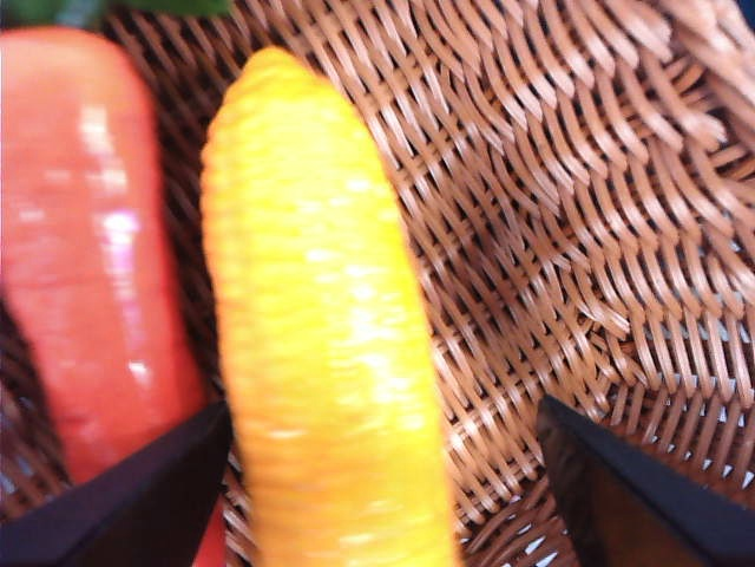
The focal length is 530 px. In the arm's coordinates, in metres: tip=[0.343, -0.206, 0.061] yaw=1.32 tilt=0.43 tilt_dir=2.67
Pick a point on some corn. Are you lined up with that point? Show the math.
Corn: pixel (325, 343)
Spot straight below the gripper: (390, 413)
Error right in the image: about -0.015 m
Error up in the image: about 0.017 m
Image right, in the arm's axes = (cos(yaw), sin(yaw)) = (cos(1.32), sin(1.32)) = (0.248, 0.969)
Image up, in the arm's axes = (-sin(yaw), cos(yaw)) = (-0.969, 0.248)
Move = error right * image right + error up * image up = -0.015 * (0.248, 0.969) + 0.017 * (-0.969, 0.248) = (-0.020, -0.010) m
New position = tip + move = (0.343, -0.206) + (-0.020, -0.010) = (0.323, -0.216) m
Distance to move = sqrt((-0.020)^2 + (-0.010)^2) = 0.022 m
Lined up (within 0.02 m)? 0.022 >= 0.02, so no
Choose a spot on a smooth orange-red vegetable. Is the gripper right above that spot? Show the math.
Smooth orange-red vegetable: pixel (83, 248)
Spot straight below the gripper: (390, 413)
Error right in the image: about -0.063 m
Error up in the image: about 0.036 m
Image right, in the arm's axes = (cos(yaw), sin(yaw)) = (cos(1.32), sin(1.32)) = (0.248, 0.969)
Image up, in the arm's axes = (-sin(yaw), cos(yaw)) = (-0.969, 0.248)
Move = error right * image right + error up * image up = -0.063 * (0.248, 0.969) + 0.036 * (-0.969, 0.248) = (-0.051, -0.052) m
New position = tip + move = (0.343, -0.206) + (-0.051, -0.052) = (0.292, -0.258) m
Distance to move = sqrt((-0.051)^2 + (-0.052)^2) = 0.073 m
Lined up (within 0.02 m)? 0.073 >= 0.02, so no
